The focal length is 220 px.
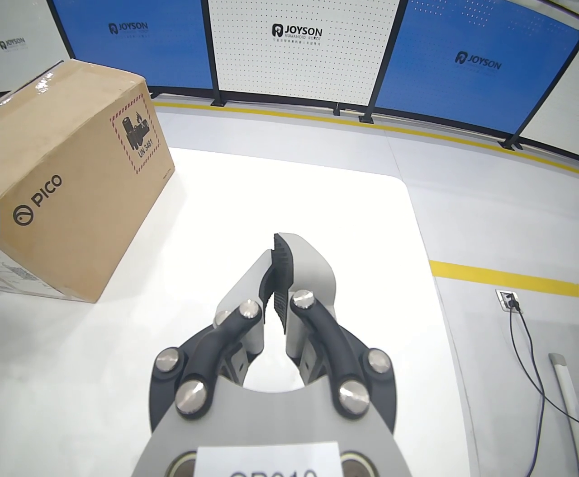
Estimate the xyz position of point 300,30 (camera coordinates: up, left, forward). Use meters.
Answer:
(1.651, -0.105, 1.657)

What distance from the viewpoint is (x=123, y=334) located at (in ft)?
0.828

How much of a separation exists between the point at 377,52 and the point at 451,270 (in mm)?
1804

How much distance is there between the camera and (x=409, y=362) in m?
0.256

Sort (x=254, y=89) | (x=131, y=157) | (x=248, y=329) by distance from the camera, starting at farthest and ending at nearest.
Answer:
(x=254, y=89) → (x=131, y=157) → (x=248, y=329)

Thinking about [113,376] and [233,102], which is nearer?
[113,376]

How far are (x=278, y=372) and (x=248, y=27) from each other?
2347 millimetres

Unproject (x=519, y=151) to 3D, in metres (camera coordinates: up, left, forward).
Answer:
(0.878, -2.379, 2.064)

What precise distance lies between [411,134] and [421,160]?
15.86 inches

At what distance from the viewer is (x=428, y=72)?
1.807m

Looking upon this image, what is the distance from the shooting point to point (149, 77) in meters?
1.991

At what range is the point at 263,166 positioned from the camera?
452mm

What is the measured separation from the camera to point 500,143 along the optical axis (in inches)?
83.40

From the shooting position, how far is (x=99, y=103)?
233 millimetres

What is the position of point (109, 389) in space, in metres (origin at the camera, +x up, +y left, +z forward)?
(-0.161, 0.187, 0.218)

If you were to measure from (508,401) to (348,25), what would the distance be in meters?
2.526

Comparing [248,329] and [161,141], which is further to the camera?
[161,141]

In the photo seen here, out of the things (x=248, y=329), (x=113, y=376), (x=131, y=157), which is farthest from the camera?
(x=131, y=157)

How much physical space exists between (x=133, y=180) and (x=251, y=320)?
33.0 cm

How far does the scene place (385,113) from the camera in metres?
2.117

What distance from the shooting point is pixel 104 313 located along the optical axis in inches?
10.42

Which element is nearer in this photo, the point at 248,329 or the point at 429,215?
the point at 248,329

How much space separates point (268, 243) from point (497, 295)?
1.466 m
